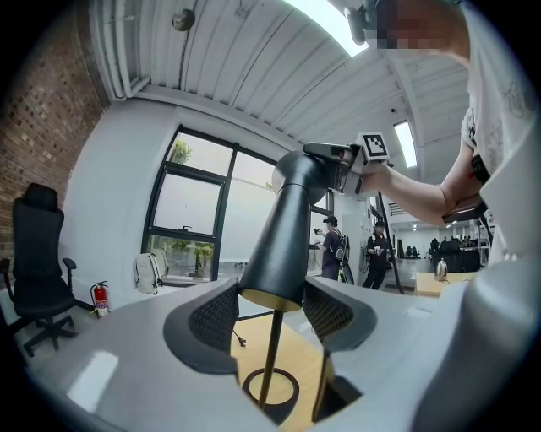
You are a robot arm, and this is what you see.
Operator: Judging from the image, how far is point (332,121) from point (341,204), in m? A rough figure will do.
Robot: 2.1
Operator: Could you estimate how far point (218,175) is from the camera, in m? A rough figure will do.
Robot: 1.7
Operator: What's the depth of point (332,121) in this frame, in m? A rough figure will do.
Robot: 1.6
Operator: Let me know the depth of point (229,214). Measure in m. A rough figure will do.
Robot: 1.8
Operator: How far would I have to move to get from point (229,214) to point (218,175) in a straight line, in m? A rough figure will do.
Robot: 0.6
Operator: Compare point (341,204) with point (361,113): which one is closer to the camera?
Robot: point (361,113)
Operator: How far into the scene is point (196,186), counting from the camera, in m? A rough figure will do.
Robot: 1.6
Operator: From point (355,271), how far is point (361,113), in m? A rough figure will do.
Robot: 2.9
